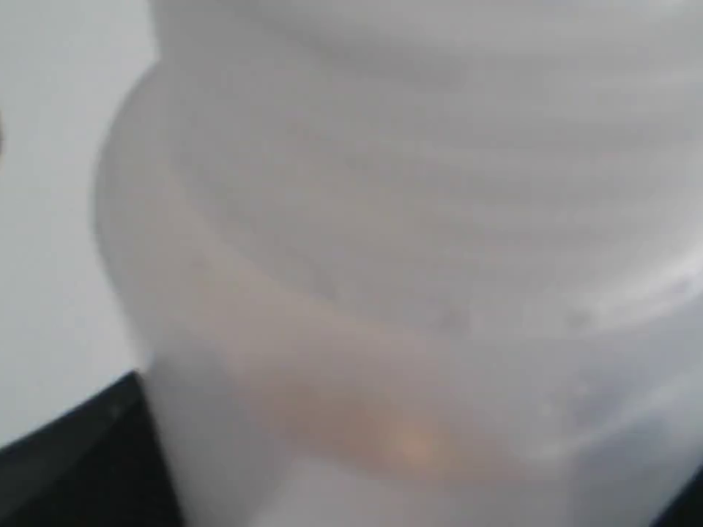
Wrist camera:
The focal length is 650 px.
point [11, 69] depth estimate (cm) = 42.9
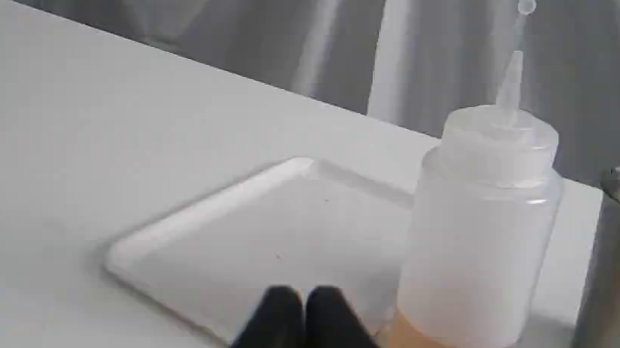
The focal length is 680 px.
point [262, 52] depth estimate (cm) = 135.8
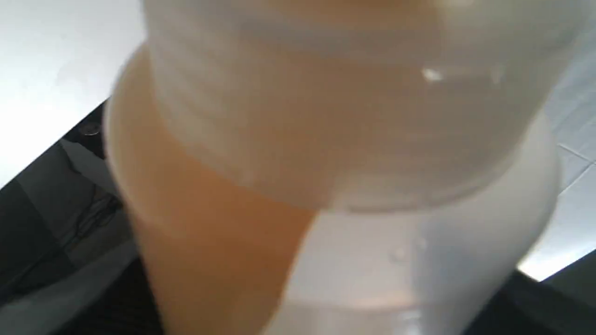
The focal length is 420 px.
point [74, 103] depth estimate (cm) = 33.7
